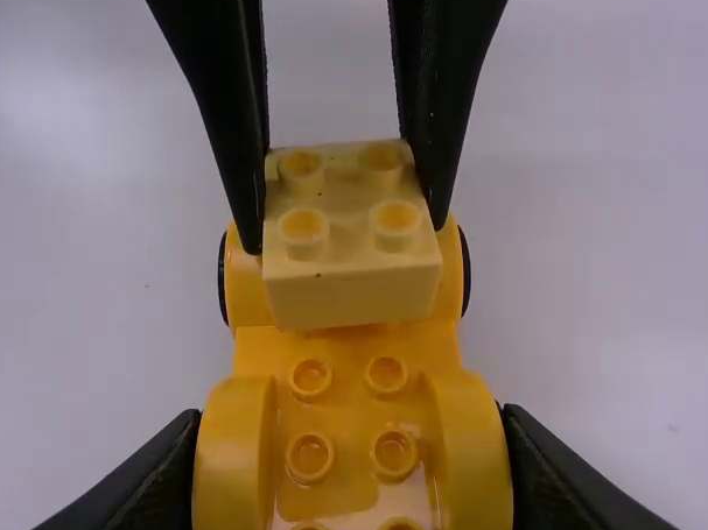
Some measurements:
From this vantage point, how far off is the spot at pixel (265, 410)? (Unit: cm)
approximately 8.1 cm
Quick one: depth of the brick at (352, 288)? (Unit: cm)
approximately 8.3 cm
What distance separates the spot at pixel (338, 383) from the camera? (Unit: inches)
approximately 3.6 in
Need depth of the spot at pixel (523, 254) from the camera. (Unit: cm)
approximately 14.1 cm
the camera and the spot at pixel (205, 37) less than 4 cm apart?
no
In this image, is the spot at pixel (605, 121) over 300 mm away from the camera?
no
